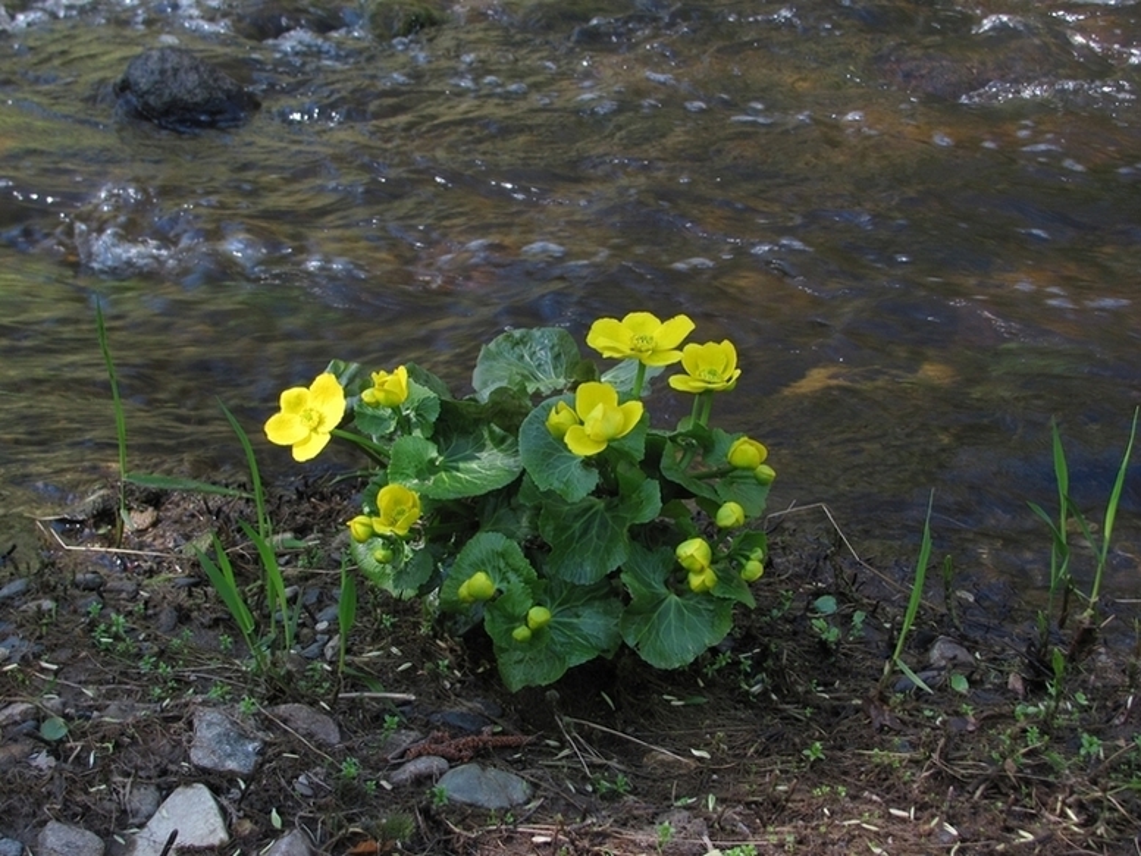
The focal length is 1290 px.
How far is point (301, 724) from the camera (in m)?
2.16
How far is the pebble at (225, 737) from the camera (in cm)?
206.1
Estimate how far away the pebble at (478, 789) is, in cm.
205.5
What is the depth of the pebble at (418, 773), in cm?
207.8
